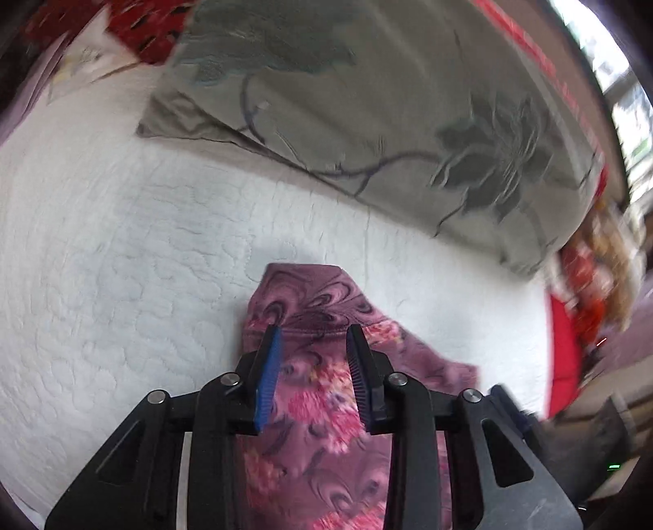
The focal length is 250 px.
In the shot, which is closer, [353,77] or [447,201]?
[353,77]

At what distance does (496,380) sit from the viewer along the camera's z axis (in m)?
0.256

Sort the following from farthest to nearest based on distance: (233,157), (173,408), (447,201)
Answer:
(447,201)
(233,157)
(173,408)

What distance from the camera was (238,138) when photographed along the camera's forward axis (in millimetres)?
205

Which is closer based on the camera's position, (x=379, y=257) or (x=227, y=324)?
(x=227, y=324)

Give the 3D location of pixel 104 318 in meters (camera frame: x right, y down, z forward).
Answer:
(-0.136, 0.033, 0.117)

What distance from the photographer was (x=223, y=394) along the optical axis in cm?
6.9

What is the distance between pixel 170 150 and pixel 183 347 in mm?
169

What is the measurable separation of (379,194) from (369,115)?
80mm

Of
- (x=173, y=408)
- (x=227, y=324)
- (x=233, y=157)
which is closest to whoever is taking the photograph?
(x=173, y=408)

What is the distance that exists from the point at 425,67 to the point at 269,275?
0.772 ft

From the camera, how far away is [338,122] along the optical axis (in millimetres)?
203

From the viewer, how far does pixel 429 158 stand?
22.9 cm

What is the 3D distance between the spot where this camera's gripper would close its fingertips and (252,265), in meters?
0.074

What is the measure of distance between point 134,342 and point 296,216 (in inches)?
6.16

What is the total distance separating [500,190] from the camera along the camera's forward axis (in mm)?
247

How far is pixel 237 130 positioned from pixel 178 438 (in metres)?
0.232

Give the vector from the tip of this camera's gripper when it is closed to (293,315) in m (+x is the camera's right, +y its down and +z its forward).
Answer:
(-0.013, -0.005, 0.022)

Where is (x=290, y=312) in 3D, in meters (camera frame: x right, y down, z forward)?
(-0.015, 0.028, 0.153)

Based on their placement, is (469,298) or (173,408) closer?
(173,408)

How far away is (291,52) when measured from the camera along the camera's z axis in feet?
0.531

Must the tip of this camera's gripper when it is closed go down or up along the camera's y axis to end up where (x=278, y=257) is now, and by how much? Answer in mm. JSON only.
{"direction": "up", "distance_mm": 42}

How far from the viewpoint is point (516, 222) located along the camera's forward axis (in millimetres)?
280

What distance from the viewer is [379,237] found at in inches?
9.25

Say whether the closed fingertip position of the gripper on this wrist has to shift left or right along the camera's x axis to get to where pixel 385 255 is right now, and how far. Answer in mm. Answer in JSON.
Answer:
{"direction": "right", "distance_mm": 67}

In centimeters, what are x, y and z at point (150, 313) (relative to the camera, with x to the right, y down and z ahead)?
(-10.5, 3.0, 13.3)

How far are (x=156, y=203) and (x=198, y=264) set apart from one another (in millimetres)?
63
